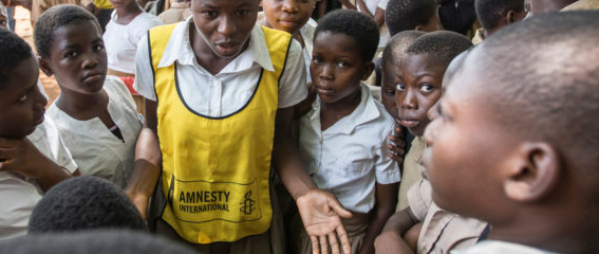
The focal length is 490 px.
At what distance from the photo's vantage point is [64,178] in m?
1.59

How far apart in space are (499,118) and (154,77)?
4.36ft

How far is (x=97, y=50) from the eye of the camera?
2.03m

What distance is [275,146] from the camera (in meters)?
2.01

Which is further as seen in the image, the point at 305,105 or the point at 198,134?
the point at 305,105

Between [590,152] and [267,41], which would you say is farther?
[267,41]

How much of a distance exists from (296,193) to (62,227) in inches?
39.6

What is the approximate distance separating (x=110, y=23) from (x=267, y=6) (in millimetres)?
1295

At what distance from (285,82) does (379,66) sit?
952 mm

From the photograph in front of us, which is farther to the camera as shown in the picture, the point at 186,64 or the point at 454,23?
the point at 454,23

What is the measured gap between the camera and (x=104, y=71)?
203cm

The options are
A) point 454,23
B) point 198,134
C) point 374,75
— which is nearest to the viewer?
point 198,134

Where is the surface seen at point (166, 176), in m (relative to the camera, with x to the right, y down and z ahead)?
(-0.54, 0.20, 1.95)

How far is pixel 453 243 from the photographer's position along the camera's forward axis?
5.20 feet

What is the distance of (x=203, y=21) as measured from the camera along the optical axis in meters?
1.78

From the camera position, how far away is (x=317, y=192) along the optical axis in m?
1.80

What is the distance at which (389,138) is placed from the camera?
203 cm

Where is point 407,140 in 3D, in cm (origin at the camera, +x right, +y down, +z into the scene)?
(44, 5, 219)

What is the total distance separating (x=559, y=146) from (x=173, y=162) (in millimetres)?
1359

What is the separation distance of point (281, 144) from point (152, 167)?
52 cm

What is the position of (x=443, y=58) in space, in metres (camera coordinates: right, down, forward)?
(0.50, -0.25, 1.83)

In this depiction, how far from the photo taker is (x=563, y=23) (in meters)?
0.82

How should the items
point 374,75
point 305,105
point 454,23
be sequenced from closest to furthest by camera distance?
point 305,105 → point 374,75 → point 454,23
